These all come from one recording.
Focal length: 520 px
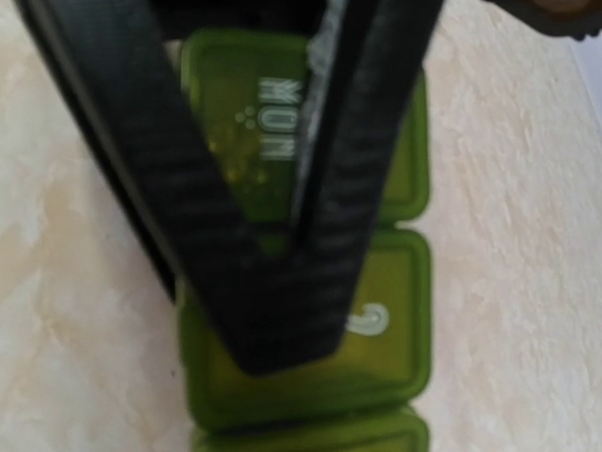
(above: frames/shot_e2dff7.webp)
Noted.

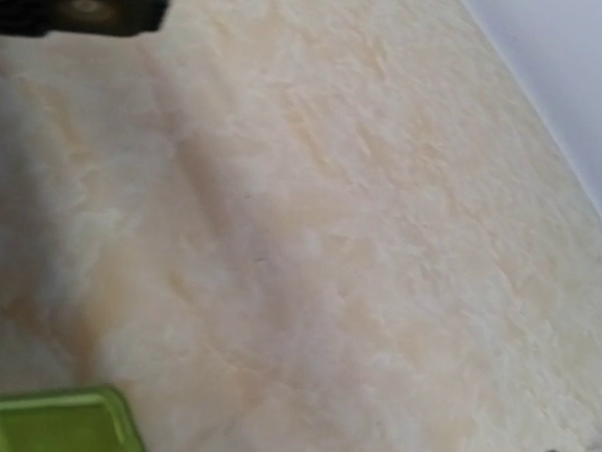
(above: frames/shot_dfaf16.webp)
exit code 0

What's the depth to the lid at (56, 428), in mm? 187
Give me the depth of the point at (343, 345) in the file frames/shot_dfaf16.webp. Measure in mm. 276
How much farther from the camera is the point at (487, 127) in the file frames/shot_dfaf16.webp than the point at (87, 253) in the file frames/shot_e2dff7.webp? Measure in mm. 281
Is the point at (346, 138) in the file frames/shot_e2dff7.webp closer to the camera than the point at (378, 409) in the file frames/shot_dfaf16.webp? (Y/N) Y
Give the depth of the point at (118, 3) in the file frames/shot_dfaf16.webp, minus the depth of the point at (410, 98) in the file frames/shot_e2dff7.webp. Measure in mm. 54
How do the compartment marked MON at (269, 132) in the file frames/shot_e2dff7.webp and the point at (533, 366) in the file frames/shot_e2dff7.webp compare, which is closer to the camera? compartment marked MON at (269, 132) in the file frames/shot_e2dff7.webp
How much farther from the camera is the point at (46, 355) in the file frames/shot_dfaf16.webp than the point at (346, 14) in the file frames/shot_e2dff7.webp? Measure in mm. 131
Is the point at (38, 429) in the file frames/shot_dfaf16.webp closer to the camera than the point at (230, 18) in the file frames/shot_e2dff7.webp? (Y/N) N
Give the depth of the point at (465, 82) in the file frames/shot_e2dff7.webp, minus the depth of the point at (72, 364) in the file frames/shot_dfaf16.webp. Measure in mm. 159
